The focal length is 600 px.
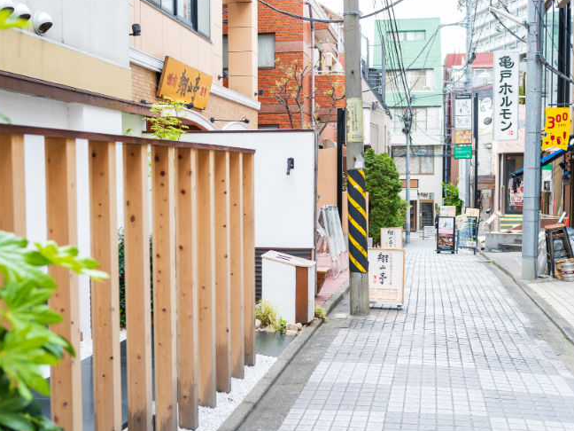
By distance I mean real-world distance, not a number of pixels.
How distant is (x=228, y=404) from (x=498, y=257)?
16583mm

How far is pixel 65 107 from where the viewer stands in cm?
763

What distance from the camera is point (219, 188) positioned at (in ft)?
19.3

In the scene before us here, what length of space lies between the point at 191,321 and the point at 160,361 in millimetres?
539

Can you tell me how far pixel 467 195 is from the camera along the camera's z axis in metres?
35.1

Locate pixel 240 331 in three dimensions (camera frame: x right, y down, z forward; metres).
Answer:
(-0.49, 1.21, 6.33)

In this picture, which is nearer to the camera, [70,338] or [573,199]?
[70,338]

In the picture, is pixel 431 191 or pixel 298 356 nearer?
pixel 298 356

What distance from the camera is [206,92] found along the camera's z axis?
13.7 metres

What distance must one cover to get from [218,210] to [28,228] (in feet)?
8.07

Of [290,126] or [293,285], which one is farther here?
[290,126]

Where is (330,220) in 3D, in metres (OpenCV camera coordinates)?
(1.11, 0.12, 15.34)

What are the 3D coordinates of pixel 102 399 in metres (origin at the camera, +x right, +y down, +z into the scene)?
(-1.21, 1.20, 3.93)

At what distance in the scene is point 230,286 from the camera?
630 cm

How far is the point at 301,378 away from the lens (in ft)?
21.8

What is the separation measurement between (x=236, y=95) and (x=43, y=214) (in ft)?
32.4

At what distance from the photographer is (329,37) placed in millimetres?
31320

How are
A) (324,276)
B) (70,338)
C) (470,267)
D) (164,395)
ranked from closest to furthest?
(70,338), (164,395), (324,276), (470,267)

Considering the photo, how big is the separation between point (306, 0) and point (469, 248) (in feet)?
40.5

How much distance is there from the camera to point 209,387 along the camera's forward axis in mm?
5490

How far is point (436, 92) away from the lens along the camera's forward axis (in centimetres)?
5414

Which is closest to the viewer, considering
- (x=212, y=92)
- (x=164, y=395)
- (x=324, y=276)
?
(x=164, y=395)

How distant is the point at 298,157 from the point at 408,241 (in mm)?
22458
